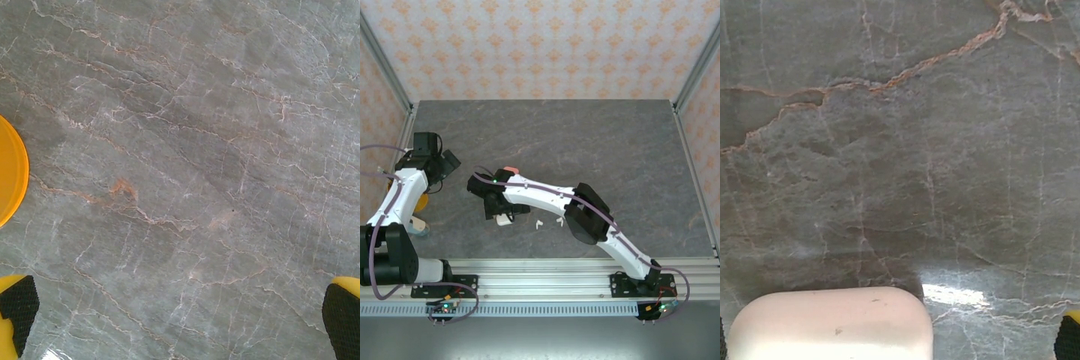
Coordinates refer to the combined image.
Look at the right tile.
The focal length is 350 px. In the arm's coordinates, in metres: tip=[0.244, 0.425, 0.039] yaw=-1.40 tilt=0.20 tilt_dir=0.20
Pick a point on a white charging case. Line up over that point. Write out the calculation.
White charging case: at (833, 350)
Where the gripper would land: (890, 319)
Gap right in the image ≈ -0.015 m
Gap up in the image ≈ -0.007 m
Image right, in the arm's axes = (cos(yaw), sin(yaw)) = (cos(-1.40), sin(-1.40)) = (0.170, -0.985)
Image up, in the arm's axes = (-sin(yaw), cos(yaw)) = (0.985, 0.170)
Move = gap right × image right + gap up × image up = -0.015 × (0.170, -0.985) + (-0.007) × (0.985, 0.170) = (-0.009, 0.014) m
New position = tip + move = (0.244, 0.425) + (-0.009, 0.014) = (0.235, 0.439) m
Distance to move = √((-0.009)² + 0.014²) = 0.017 m
Lined up before moving (within 0.02 m)? 0.017 < 0.02, so yes
